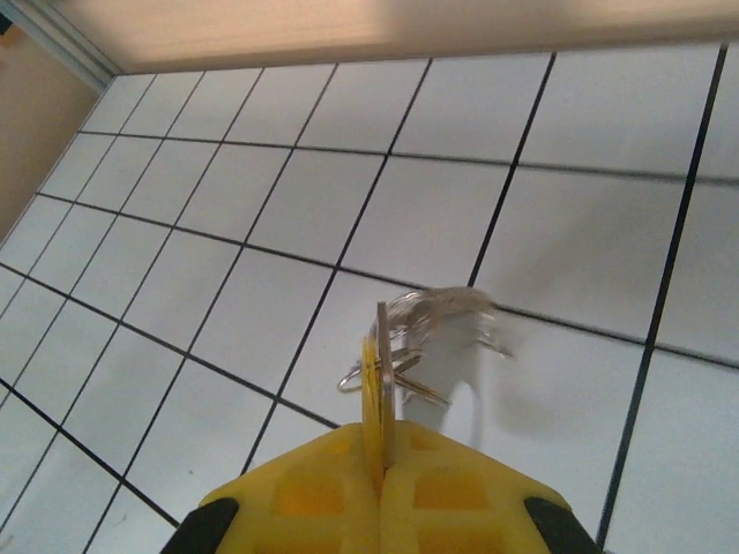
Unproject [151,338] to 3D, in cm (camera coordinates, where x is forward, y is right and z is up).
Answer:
(38.5, -18.4, -4.8)

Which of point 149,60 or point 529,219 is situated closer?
point 529,219

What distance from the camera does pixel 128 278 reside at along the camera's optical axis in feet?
1.421

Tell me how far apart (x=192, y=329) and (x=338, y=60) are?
28.7 centimetres

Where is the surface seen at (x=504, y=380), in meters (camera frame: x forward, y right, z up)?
(0.250, 0.074, -0.054)

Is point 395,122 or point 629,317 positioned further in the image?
point 395,122

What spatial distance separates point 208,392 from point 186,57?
443 mm

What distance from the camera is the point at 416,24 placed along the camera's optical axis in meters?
0.384

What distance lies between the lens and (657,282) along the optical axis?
9.34 inches

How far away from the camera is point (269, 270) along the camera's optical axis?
1.178 feet

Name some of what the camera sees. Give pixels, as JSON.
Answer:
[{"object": "keyring", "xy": [445, 313]}, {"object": "yellow-headed key", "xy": [370, 387]}]

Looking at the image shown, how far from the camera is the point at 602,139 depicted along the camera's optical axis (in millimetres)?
284

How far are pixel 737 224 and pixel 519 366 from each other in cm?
13.3

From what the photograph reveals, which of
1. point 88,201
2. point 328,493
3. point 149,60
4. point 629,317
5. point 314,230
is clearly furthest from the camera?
point 149,60

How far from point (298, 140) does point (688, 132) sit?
0.294 metres

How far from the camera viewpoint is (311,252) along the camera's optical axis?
34.9 centimetres

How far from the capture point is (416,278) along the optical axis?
300 millimetres

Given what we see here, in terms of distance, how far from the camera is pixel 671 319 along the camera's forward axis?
228 mm
